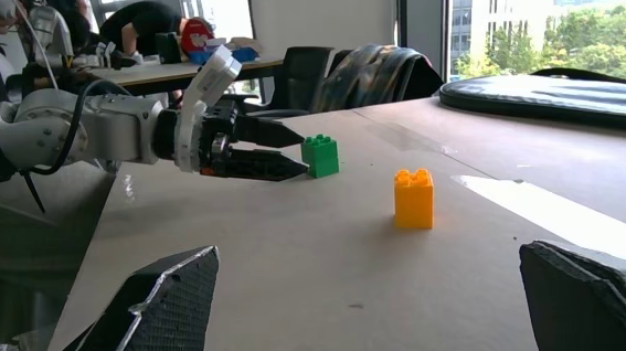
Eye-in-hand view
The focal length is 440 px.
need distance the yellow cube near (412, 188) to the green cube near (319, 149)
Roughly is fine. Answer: Approximately 0.16 metres.
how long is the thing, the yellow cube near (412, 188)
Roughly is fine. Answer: Probably 0.04 metres.
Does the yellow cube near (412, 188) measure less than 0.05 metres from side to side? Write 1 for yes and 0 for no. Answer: 1
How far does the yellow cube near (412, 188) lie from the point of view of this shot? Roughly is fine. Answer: Looks like 0.34 metres.
